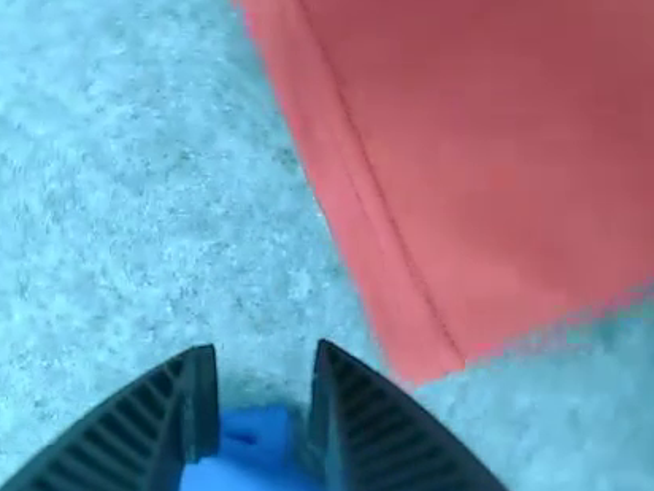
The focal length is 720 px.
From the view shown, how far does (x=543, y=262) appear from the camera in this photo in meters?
0.208

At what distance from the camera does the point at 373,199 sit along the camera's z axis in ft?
0.703

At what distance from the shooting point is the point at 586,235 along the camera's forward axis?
206 mm

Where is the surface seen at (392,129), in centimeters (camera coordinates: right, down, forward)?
(1.9, -3.4, 21.1)

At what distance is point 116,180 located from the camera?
9.00 inches

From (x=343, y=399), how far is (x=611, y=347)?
0.391ft

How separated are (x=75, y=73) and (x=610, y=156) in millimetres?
163

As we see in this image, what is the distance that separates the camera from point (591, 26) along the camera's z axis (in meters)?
0.200

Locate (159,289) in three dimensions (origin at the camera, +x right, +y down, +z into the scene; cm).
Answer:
(-5.5, 1.5, 23.1)

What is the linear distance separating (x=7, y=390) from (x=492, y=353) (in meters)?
0.165

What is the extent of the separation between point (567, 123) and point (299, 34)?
8.0 centimetres

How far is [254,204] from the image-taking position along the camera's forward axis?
223mm

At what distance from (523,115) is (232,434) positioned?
0.124m

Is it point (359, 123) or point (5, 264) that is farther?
point (5, 264)

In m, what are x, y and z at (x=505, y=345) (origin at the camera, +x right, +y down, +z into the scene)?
(0.051, 0.029, 0.214)

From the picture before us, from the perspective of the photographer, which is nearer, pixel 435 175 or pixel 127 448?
pixel 127 448

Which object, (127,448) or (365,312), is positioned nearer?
(127,448)

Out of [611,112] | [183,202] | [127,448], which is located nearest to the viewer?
[127,448]

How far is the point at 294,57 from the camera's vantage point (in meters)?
0.213

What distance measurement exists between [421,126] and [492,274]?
0.047 m

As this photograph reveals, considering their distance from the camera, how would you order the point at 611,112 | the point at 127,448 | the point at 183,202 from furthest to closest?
1. the point at 183,202
2. the point at 611,112
3. the point at 127,448

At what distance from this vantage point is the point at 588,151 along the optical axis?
8.02 inches

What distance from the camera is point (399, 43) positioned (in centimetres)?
20.8
